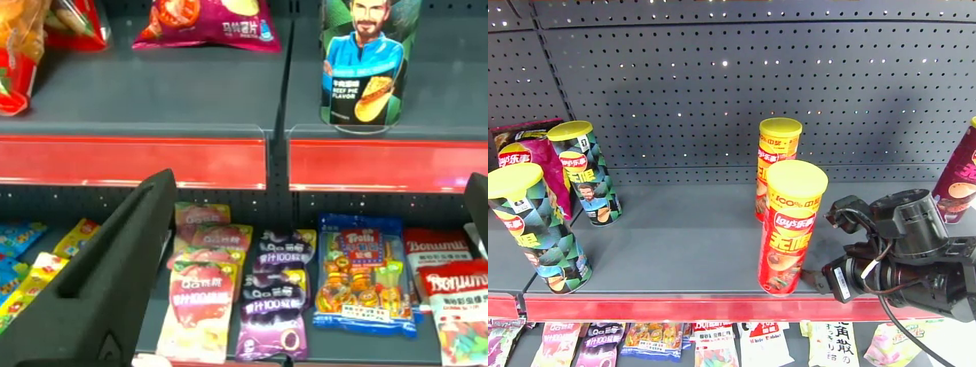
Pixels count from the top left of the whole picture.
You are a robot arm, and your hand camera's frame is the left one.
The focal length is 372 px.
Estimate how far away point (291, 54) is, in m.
0.412
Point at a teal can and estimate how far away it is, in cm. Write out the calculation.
Location: (370, 57)
Edges: (323, 60), (406, 61)
Apparent size = √((406 - 323)² + (61 - 60)²) = 83 px
Real size ≈ 5.8 cm
Depth = focal length · real size / apparent size = 372 · 5.8 / 83 = 26.0 cm
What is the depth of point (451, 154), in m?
0.277
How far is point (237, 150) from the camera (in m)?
0.283
